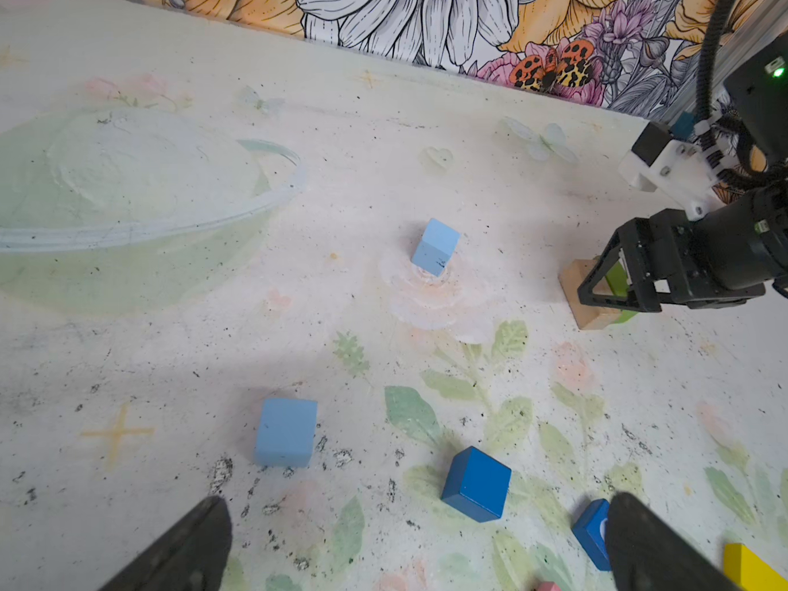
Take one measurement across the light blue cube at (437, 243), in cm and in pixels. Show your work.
Physical size ≈ 4.1 cm
Edge pixels: (425, 269), (447, 225)
Size in pixels = √((447 - 425)² + (269 - 225)²) = 49 px
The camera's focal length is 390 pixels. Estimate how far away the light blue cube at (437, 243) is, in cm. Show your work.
Distance = focal length × physical size / size in pixels = 390 × 4.1 / 49 = 32.6 cm
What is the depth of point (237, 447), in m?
0.231
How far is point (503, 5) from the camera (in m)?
0.535
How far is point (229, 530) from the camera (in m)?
0.096
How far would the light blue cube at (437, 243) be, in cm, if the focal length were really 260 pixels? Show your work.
Distance = focal length × physical size / size in pixels = 260 × 4.1 / 49 = 21.8 cm
